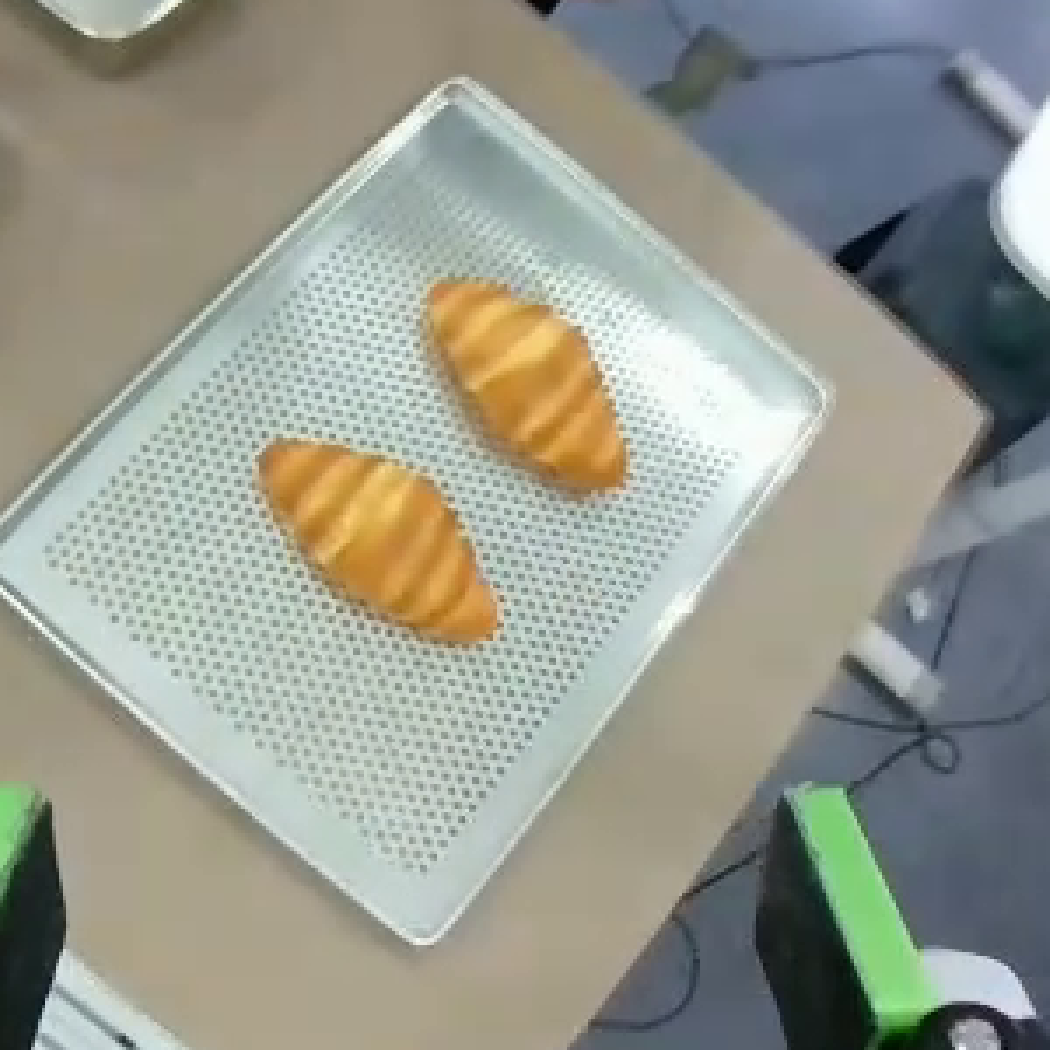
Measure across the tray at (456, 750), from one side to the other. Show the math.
Actual span ≈ 30.8 cm
Opposite edges: (208, 310), (634, 683)
Span in pixels = √((634 − 208)² + (683 − 310)²) = 566 px
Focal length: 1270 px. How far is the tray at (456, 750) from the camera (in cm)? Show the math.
Depth = focal length × actual span ÷ span in pixels = 1270 × 30.8 ÷ 566 = 69.1 cm
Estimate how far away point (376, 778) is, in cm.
63.4
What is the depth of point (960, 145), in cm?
200.8
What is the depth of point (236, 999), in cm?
58.8
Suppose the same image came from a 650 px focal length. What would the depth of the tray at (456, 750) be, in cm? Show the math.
Depth = focal length × actual span ÷ span in pixels = 650 × 30.8 ÷ 566 = 35.4 cm
